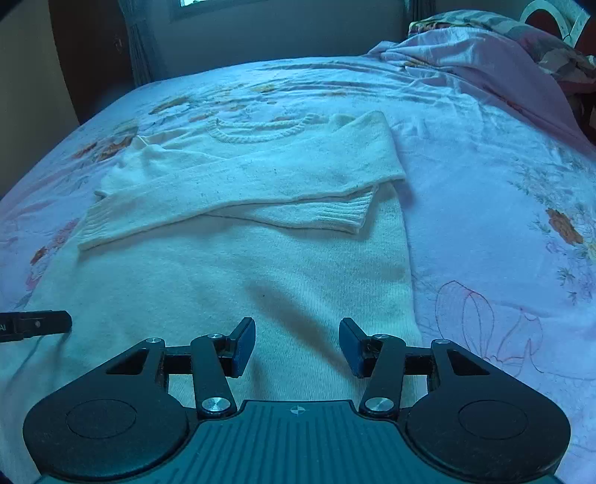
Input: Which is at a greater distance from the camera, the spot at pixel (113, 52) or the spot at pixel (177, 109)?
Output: The spot at pixel (113, 52).
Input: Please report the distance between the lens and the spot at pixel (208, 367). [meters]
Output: 0.074 metres.
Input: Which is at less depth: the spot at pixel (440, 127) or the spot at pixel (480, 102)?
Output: The spot at pixel (440, 127).
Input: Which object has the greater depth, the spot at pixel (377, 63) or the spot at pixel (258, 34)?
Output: The spot at pixel (258, 34).
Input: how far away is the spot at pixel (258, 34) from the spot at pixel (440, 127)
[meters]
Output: 1.704 metres.
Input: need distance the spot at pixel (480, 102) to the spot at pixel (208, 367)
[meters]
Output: 0.733 metres.
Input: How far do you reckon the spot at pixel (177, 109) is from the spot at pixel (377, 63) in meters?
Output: 0.702 metres.
